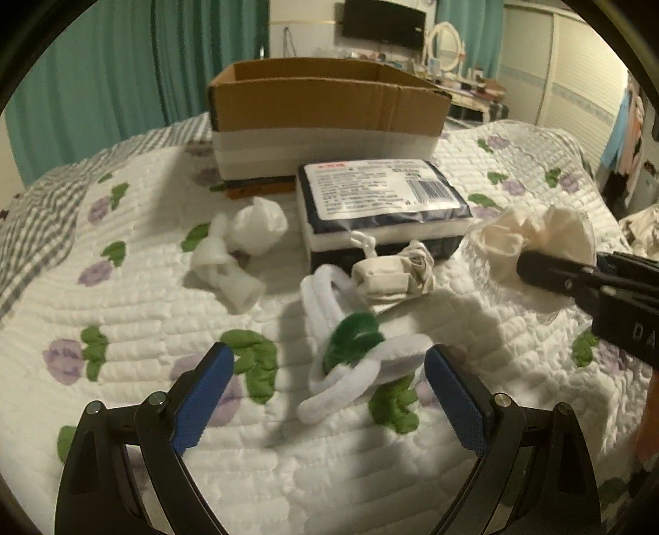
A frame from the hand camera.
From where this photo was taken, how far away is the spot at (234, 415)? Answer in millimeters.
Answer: 114
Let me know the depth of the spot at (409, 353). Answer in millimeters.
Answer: 109
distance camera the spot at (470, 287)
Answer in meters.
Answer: 0.165
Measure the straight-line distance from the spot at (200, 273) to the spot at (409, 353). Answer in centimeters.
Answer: 14.0
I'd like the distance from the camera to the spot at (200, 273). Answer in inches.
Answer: 6.3
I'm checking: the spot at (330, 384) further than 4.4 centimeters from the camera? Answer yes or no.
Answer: yes
